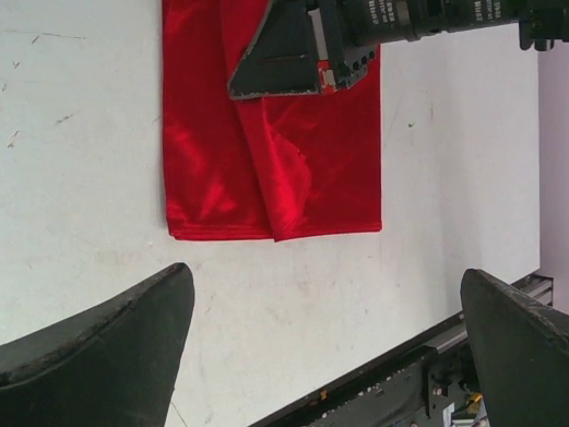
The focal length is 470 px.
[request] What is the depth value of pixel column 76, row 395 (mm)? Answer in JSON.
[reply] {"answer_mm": 86}
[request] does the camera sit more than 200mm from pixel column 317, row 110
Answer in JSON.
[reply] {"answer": true}
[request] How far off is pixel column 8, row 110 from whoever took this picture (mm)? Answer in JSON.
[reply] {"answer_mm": 287}
